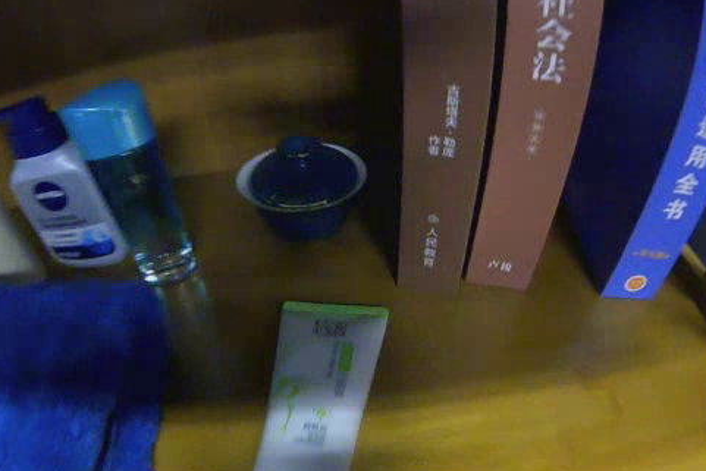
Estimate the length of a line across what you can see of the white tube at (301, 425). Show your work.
Physical span ≈ 4.4 cm
Edge pixels: (265, 418), (357, 436)
Span in pixels = √((357 − 265)² + (436 − 418)²) = 94 px
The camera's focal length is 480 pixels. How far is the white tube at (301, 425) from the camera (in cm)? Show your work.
Distance = focal length × physical span / span in pixels = 480 × 4.4 / 94 = 22.5 cm
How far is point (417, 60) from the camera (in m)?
0.158
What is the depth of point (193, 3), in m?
0.249
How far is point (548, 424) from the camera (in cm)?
20.2
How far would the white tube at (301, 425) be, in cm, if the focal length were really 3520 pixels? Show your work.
Distance = focal length × physical span / span in pixels = 3520 × 4.4 / 94 = 164.8 cm
